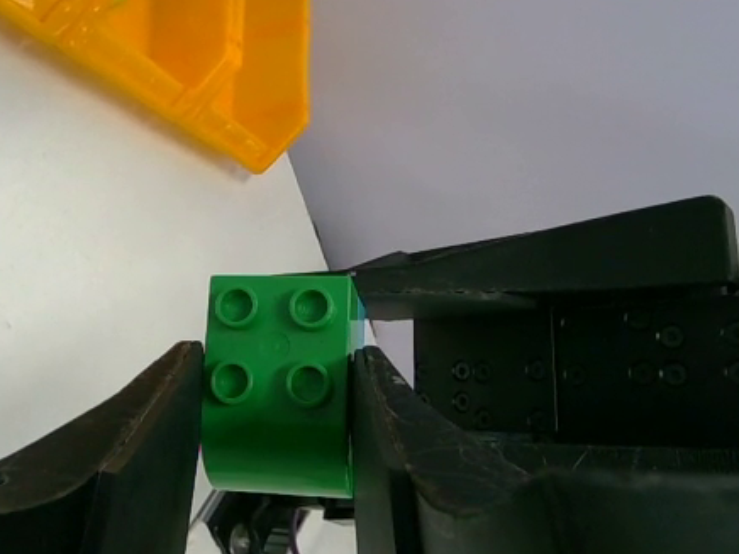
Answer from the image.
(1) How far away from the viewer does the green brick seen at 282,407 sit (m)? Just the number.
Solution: 0.134
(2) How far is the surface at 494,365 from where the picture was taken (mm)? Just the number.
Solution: 205
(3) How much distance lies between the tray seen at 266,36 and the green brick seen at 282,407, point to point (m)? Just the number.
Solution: 0.551
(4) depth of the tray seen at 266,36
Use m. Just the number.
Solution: 0.617
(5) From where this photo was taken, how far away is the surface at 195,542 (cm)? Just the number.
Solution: 50.6
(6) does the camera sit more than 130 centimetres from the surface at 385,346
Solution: No
